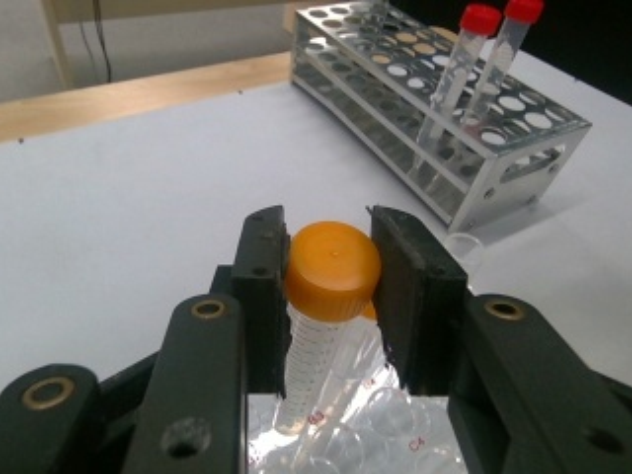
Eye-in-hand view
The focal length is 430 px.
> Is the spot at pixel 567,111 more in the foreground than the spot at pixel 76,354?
No.
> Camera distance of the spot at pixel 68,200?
29.0cm.
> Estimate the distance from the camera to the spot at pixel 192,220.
29.5cm.
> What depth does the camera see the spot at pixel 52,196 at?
29.1cm.
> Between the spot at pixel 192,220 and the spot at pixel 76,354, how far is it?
11.5cm.
